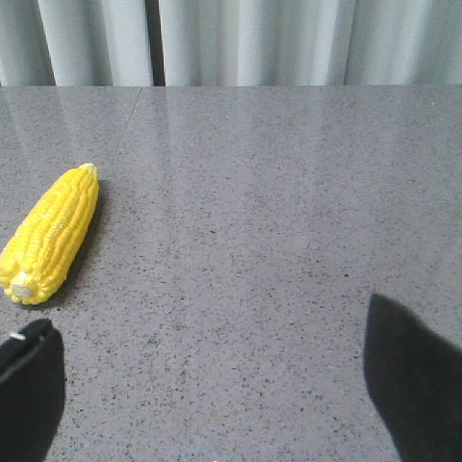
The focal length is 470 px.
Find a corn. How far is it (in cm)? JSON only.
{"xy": [36, 259], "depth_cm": 35.3}
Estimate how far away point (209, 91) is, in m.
0.717
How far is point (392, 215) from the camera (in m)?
0.461
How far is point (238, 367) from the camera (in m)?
0.326
